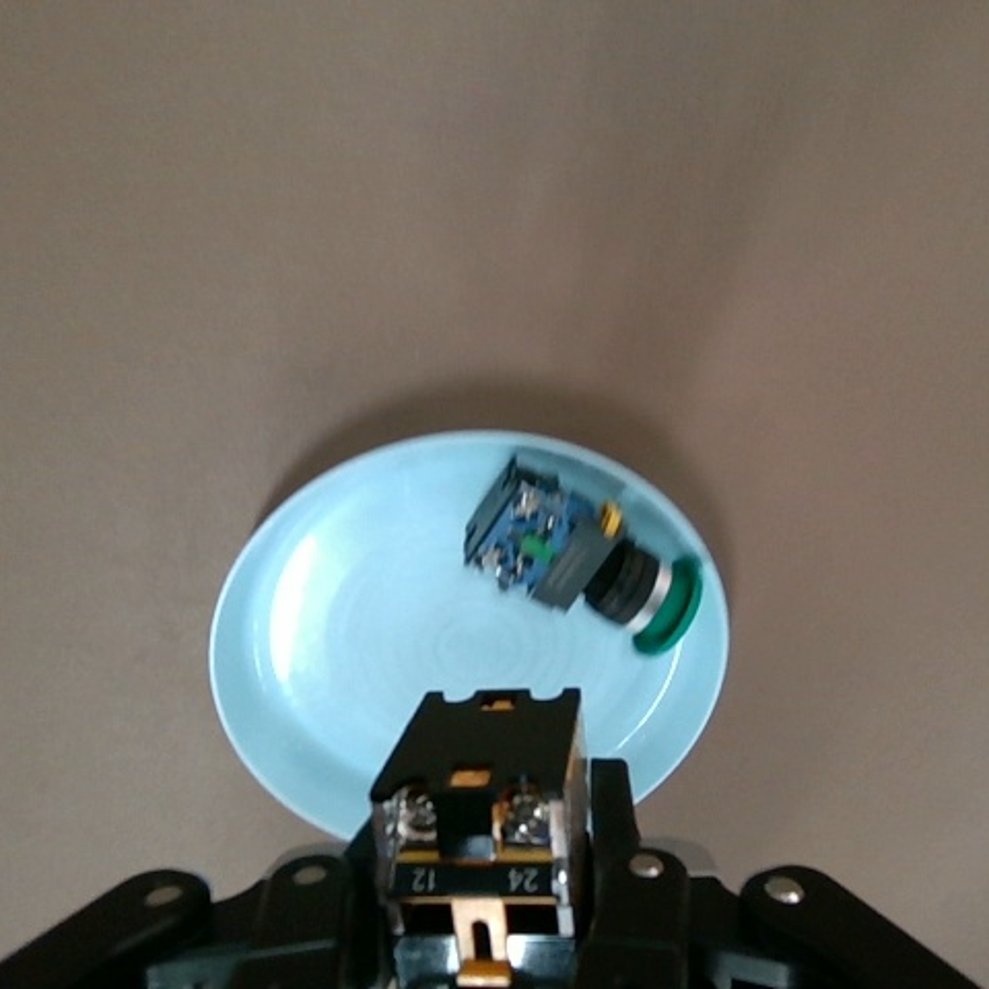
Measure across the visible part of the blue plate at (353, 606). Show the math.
True size ≈ 17.9 cm
Opposite edges: (211, 660), (721, 592)
Apparent size = sqrt((721 - 211)^2 + (660 - 592)^2) = 515 px
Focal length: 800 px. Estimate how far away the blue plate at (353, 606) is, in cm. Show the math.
Depth = focal length * true size / apparent size = 800 * 17.9 / 515 = 27.8 cm
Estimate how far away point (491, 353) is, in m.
0.259
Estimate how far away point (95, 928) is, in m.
0.103
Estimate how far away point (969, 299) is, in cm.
27.0
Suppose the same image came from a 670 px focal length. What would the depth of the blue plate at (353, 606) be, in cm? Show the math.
Depth = focal length * true size / apparent size = 670 * 17.9 / 515 = 23.3 cm
